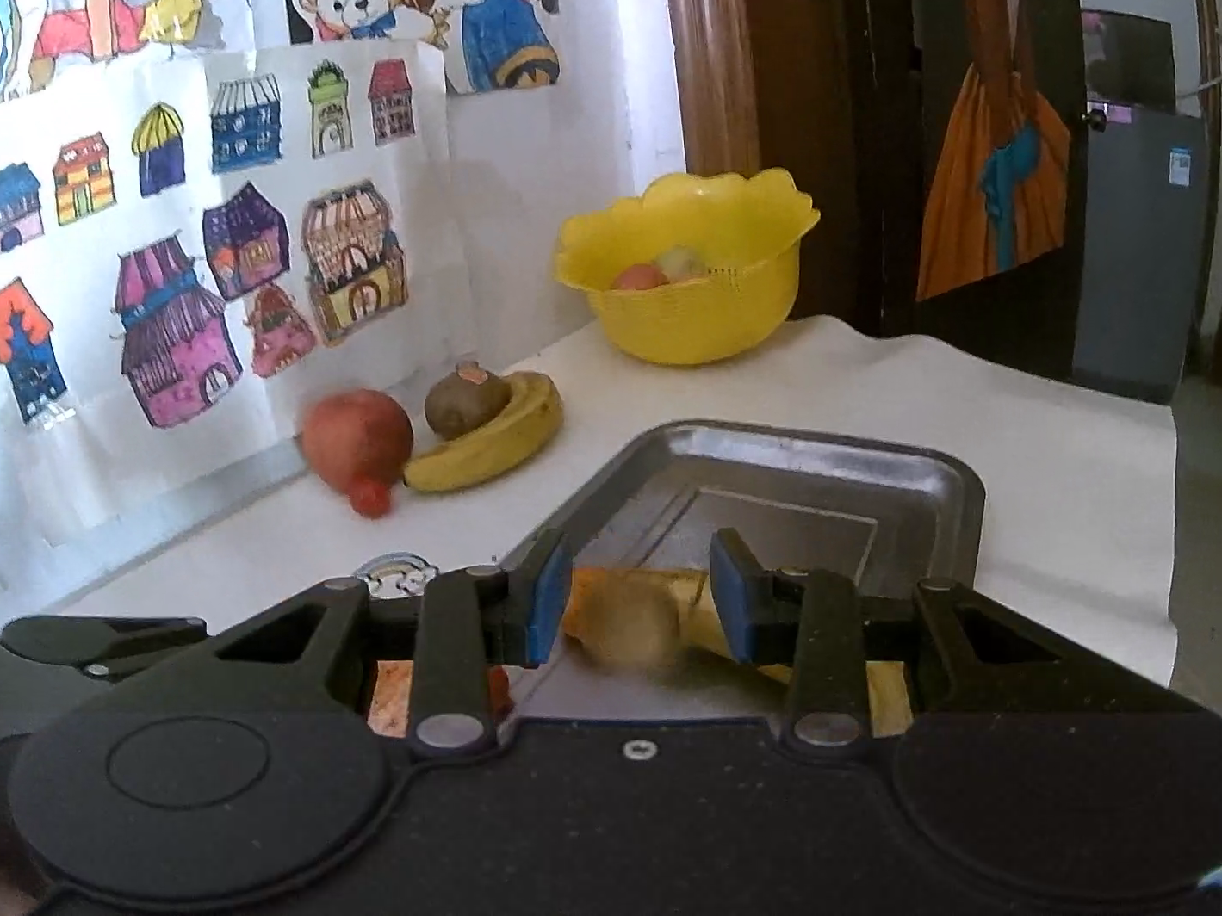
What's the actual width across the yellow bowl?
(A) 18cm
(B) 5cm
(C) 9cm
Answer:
A
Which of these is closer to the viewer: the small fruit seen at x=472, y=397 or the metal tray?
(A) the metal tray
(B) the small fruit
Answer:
A
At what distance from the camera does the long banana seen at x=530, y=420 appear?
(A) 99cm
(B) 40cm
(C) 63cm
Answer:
B
